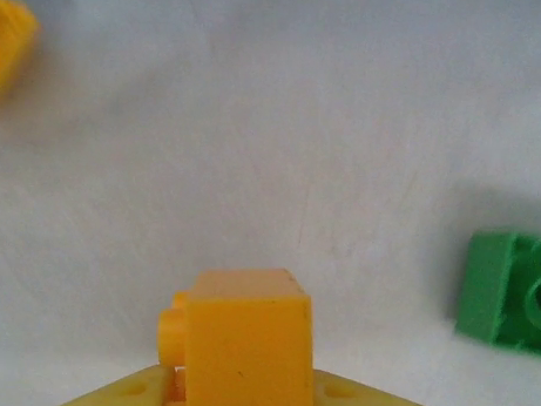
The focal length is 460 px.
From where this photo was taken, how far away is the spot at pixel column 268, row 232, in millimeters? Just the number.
140
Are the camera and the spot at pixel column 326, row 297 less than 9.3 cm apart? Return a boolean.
False
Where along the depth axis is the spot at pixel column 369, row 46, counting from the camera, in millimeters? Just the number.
148
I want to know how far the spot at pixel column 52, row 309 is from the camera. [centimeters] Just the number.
13
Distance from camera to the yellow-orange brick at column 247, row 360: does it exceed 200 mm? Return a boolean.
False
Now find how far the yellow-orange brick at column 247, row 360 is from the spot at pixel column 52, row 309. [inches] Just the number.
3
